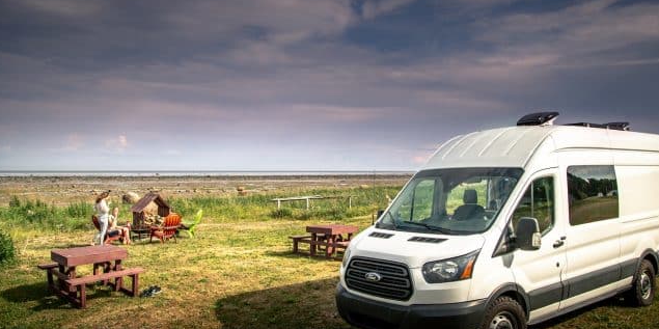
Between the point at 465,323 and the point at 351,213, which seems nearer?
the point at 465,323

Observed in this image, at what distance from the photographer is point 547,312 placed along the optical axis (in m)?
5.66

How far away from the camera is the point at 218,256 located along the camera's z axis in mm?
12879

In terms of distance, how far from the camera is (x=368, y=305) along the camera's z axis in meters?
5.21

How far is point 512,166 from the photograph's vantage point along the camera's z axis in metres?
5.67

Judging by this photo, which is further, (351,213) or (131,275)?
(351,213)

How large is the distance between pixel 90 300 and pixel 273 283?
3.43 metres

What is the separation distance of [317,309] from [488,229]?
3775 mm

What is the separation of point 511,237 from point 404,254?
1.32 metres

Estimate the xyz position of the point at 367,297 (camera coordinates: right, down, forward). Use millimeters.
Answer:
(454, 1563, 5322)

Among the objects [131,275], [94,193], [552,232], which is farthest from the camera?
[94,193]

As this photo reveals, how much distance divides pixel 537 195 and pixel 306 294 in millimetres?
4954

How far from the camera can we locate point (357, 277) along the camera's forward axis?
5.50 meters

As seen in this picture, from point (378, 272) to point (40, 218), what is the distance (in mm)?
20381

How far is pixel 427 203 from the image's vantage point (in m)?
6.28

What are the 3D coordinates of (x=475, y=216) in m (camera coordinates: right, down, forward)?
(1.82, 0.65, 5.57)

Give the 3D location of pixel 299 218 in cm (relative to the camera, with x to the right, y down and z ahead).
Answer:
(-150, 273, 2300)

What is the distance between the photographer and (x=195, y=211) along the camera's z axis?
2479 centimetres

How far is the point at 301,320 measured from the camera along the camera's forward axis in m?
7.28

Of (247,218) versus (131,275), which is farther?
(247,218)

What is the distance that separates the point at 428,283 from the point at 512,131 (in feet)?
9.16

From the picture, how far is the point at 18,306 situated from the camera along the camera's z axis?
27.1ft

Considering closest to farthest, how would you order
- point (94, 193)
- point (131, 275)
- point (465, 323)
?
point (465, 323), point (131, 275), point (94, 193)
